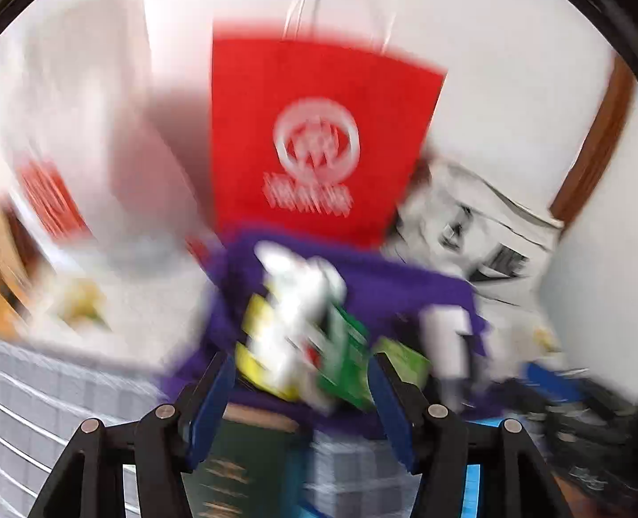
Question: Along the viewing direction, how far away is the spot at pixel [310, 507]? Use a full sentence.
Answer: The spot at pixel [310, 507] sits 159 mm from the camera.

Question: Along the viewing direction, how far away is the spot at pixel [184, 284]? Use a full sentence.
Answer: The spot at pixel [184, 284] sits 290 mm from the camera.

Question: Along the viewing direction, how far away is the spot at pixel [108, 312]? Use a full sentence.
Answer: The spot at pixel [108, 312] sits 236 mm from the camera.

